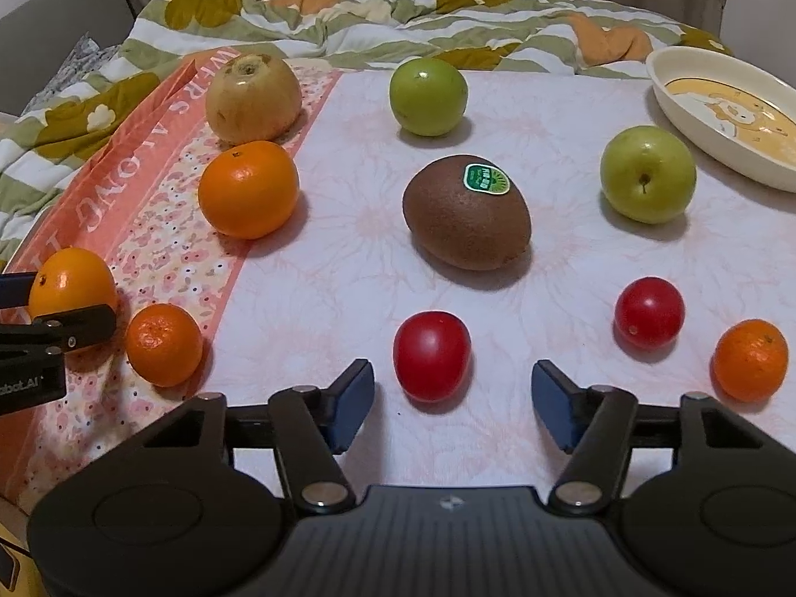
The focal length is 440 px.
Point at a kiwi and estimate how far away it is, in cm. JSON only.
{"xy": [467, 220], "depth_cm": 18.4}
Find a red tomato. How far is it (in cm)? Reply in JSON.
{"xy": [433, 356], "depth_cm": 15.4}
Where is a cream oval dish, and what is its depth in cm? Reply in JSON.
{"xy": [752, 173], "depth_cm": 23.6}
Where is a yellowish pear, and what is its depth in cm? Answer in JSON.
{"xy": [254, 98], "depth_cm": 25.5}
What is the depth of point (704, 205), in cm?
23.7
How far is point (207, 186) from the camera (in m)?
0.202
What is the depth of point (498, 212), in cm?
18.4
